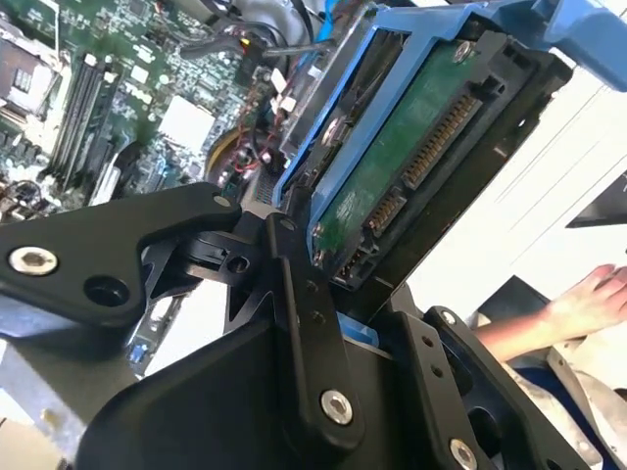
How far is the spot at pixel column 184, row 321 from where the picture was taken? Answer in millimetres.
It's about 353 mm away.
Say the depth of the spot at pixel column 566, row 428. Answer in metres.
It's roughly 0.834 m from the lens.
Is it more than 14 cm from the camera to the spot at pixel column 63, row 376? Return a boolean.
False
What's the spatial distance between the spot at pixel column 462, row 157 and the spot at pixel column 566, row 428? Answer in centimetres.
roughly 100.7 cm
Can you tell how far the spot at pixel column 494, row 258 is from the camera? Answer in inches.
About 20.9 in.
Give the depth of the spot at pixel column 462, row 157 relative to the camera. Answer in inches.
That's 3.7 in.
